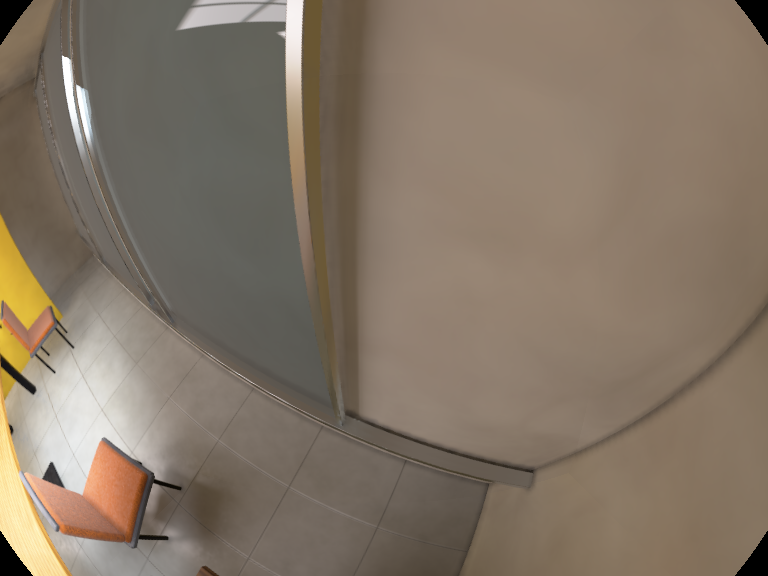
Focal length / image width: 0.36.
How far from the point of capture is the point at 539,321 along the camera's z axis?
463 mm

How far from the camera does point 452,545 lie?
110.3 cm

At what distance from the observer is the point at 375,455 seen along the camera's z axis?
154.2 cm

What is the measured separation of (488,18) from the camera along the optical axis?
0.195 meters

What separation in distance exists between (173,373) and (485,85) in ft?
8.472

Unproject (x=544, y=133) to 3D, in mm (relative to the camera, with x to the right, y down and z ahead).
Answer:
(205, -197, 268)

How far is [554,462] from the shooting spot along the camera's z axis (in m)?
0.872

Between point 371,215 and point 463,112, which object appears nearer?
point 463,112

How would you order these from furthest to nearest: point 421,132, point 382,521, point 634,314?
point 382,521 > point 634,314 > point 421,132

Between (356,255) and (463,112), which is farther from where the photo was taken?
(356,255)

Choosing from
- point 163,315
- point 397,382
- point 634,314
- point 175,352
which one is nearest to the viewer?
point 634,314

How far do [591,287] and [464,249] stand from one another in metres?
0.237

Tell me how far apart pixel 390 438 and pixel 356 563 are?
93.7 cm

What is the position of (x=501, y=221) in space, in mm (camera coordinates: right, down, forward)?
(176, -99, 375)

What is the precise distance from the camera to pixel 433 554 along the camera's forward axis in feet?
3.490

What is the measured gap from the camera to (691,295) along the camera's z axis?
10.64 inches

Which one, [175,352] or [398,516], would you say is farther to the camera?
[175,352]

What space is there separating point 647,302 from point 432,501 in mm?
1653

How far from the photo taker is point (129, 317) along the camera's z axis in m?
2.032

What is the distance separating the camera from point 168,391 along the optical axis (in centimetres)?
161.6

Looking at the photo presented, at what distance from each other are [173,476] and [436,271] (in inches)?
85.11

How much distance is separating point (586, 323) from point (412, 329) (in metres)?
0.378

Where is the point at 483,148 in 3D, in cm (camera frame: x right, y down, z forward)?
(13.3, -18.7, 31.7)
